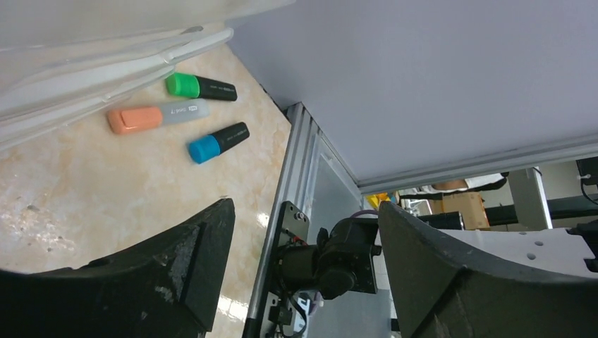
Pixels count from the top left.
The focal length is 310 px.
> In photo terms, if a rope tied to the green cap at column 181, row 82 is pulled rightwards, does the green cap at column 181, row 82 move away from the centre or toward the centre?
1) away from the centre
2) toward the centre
2)
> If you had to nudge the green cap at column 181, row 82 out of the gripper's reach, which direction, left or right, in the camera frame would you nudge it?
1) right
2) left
2)
